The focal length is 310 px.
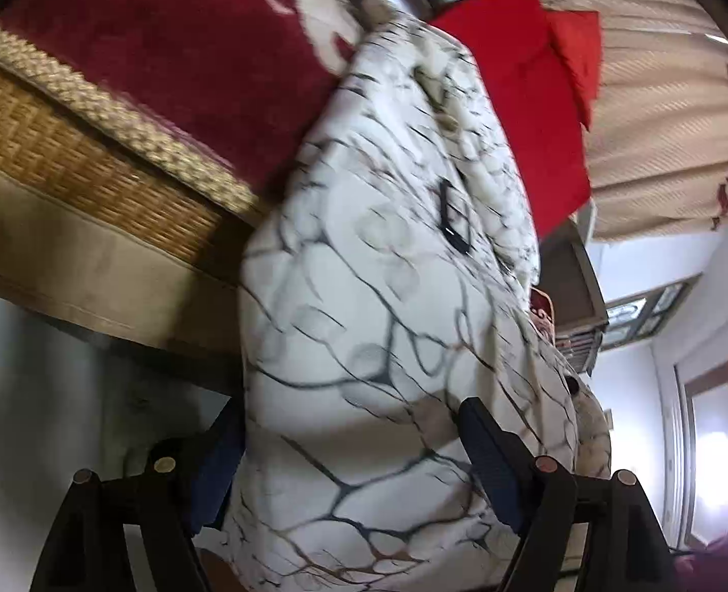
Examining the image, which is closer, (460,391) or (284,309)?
(284,309)

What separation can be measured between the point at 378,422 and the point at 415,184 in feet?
0.312

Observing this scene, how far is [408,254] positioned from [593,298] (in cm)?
150.0

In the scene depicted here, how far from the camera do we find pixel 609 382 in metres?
3.690

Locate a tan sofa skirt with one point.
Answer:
(64, 253)

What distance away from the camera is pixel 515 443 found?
78 mm

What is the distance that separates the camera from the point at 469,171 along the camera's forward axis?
20.9cm

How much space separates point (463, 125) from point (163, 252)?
0.684ft

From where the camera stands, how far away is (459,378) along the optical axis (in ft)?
0.358

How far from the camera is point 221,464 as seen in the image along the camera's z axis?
2.94 inches

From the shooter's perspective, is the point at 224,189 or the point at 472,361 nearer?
the point at 224,189

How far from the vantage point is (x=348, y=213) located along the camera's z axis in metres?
0.094

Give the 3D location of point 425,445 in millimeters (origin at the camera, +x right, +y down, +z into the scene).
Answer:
(21, 49, 94)

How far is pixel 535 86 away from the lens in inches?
23.16

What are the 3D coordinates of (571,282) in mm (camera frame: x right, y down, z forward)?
(998, -83, 1265)

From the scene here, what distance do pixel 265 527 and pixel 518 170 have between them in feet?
2.964

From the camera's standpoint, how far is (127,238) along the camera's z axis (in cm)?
8.7

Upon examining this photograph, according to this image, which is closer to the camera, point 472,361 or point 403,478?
point 403,478
